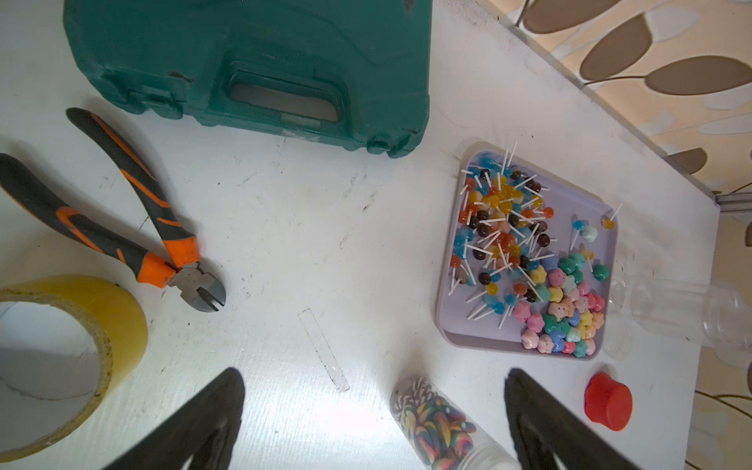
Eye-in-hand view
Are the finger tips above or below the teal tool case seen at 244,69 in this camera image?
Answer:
below
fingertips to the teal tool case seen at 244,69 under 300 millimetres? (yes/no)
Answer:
yes
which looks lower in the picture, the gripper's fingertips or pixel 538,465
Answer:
pixel 538,465
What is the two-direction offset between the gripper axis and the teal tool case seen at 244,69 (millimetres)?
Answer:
98 millimetres left and 102 millimetres up
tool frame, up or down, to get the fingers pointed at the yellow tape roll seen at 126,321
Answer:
down
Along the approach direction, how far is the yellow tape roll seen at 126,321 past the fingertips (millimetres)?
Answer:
approx. 74 millimetres
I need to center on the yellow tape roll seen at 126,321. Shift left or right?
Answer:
left
